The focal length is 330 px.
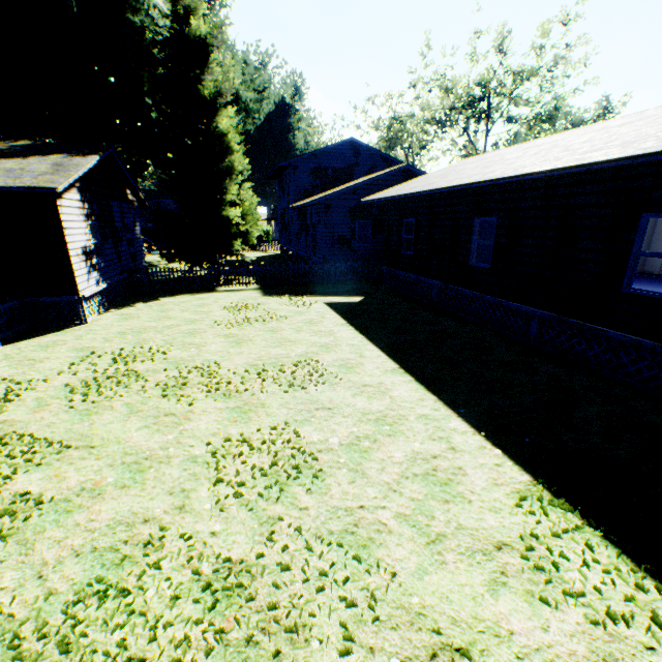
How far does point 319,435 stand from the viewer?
221 inches

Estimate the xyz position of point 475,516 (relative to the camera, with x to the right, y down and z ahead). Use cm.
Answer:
(177, 228, 406)

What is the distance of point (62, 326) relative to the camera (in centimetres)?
1177

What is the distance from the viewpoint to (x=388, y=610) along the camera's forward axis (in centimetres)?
309

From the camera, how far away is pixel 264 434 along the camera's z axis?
563 cm

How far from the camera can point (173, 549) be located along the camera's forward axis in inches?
145

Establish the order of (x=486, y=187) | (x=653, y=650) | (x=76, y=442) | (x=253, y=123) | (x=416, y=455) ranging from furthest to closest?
(x=253, y=123)
(x=486, y=187)
(x=76, y=442)
(x=416, y=455)
(x=653, y=650)

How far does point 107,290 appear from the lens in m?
14.3

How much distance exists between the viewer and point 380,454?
5156 mm

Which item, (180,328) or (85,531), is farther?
(180,328)

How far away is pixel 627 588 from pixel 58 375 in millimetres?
10625

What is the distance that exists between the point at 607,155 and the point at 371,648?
8.50 m

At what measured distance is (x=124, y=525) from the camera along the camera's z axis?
3.97 metres

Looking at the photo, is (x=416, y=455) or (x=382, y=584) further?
(x=416, y=455)

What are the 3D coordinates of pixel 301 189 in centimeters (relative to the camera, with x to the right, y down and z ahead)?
(-255, -1219, 2858)

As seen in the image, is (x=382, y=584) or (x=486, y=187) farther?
(x=486, y=187)

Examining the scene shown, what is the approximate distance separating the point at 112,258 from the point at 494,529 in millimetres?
17240

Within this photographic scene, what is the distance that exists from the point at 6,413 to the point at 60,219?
7369mm

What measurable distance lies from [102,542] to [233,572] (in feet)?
5.32

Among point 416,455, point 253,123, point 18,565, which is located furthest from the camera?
point 253,123

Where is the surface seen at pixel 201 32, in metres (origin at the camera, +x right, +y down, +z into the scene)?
(-6.64, -15.26, 16.92)

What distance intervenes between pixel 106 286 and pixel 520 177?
49.6ft

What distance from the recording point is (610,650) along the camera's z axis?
110 inches
